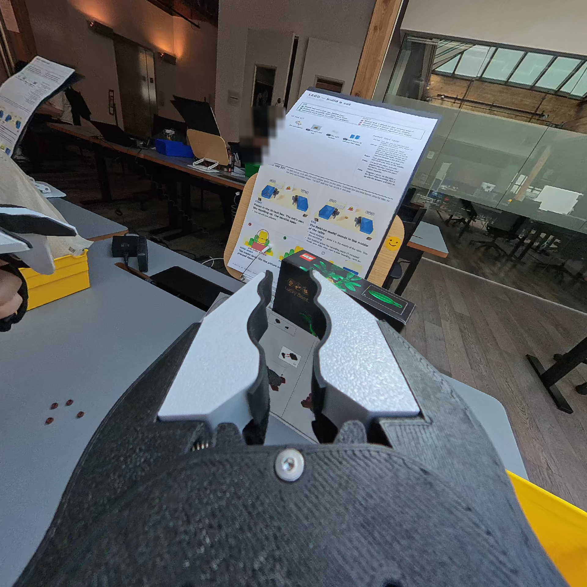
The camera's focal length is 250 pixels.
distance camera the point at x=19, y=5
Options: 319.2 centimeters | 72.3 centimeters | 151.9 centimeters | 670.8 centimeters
319.2 centimeters

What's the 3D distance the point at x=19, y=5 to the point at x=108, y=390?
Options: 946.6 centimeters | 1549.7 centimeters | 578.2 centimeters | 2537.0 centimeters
578.2 centimeters

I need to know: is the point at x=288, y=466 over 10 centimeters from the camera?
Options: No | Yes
No

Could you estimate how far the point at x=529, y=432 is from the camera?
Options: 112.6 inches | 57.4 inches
57.4 inches

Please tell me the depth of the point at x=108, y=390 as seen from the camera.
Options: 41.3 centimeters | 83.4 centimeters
41.3 centimeters

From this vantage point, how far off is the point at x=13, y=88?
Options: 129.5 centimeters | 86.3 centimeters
86.3 centimeters

